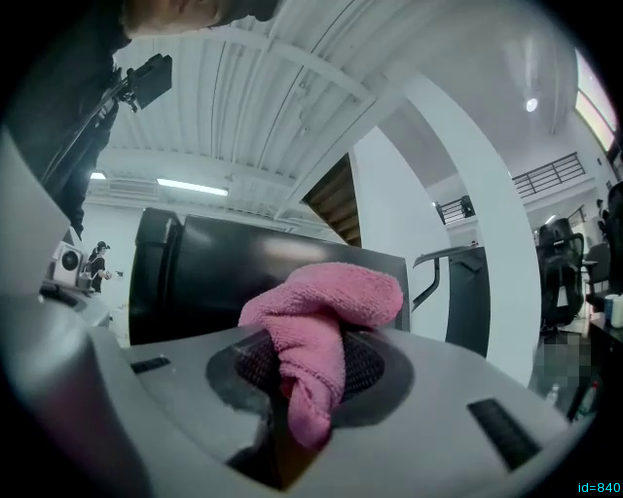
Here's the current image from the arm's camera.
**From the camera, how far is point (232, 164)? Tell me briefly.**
Point (232, 164) sits about 1.93m away.

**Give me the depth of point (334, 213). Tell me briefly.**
The camera is 2.82m from point (334, 213).

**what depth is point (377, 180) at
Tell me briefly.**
Roughly 1.53m from the viewpoint.

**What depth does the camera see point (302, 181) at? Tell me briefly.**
Approximately 2.12m.

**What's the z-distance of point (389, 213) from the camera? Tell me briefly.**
Close to 1.49m.

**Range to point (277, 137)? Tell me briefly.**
Around 1.62m.

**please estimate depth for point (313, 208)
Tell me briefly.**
Approximately 2.82m.

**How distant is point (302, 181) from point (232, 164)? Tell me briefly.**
I'd say 1.11m.

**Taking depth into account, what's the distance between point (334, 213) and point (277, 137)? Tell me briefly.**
It comes to 1.68m.

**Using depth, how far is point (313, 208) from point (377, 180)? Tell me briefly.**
About 1.46m.

